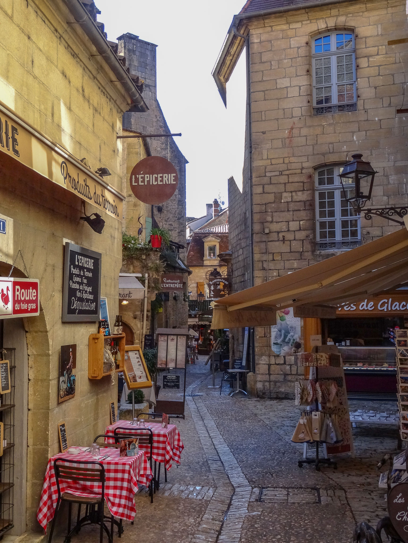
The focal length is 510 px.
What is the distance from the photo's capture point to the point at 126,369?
677 cm

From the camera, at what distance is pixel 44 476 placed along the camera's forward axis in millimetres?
4465

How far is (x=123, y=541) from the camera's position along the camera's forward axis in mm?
4566

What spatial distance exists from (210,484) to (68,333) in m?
2.73

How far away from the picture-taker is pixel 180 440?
6.34m

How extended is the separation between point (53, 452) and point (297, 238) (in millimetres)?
9674

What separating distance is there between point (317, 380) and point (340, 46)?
9.91m

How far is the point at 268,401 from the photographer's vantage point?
1256cm

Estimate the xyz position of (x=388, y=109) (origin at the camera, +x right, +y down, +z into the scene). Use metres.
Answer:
(4.61, -4.07, 12.77)

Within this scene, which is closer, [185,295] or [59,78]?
[59,78]

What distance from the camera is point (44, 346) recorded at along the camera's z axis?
4562 millimetres

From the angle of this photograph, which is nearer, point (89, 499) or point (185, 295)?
point (89, 499)

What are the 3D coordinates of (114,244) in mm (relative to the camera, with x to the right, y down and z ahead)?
(-1162, -351, 6629)

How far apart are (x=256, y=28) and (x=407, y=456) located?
12.5 meters

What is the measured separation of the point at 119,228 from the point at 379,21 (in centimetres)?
1010

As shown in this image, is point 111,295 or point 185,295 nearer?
point 111,295

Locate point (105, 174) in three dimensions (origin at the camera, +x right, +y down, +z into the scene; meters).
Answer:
(-1.12, -1.10, 5.80)

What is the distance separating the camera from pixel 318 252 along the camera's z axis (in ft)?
43.0

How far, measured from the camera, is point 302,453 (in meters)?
7.56

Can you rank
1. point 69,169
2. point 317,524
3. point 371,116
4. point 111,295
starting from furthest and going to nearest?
point 371,116 > point 111,295 > point 317,524 > point 69,169

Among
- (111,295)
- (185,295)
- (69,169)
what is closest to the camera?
(69,169)

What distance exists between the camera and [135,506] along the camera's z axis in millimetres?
5055

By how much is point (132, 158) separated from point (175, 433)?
38.9ft
